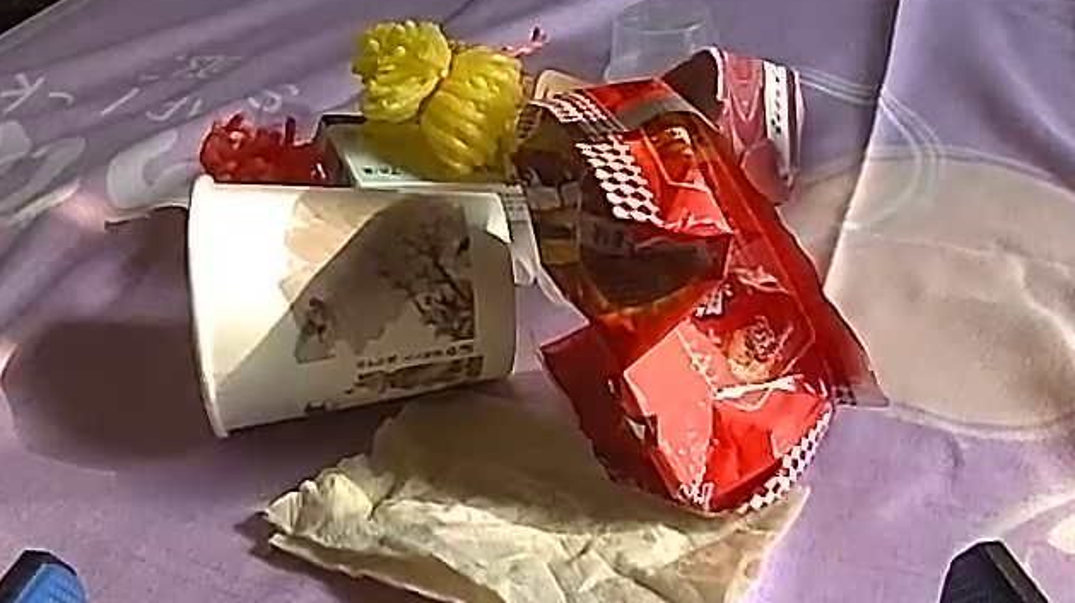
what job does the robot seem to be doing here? it looks like it's about to clear up or sort a pile of rubbish.
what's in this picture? a paper cup on its side, a red snack wrapper, a crumpled tissue, some yellow and red stringy bundles and a few other bits are piled on a purple printed cloth.
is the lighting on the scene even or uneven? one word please uneven
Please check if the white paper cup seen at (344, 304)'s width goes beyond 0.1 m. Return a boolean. false
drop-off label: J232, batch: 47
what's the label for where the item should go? it should go to J232.
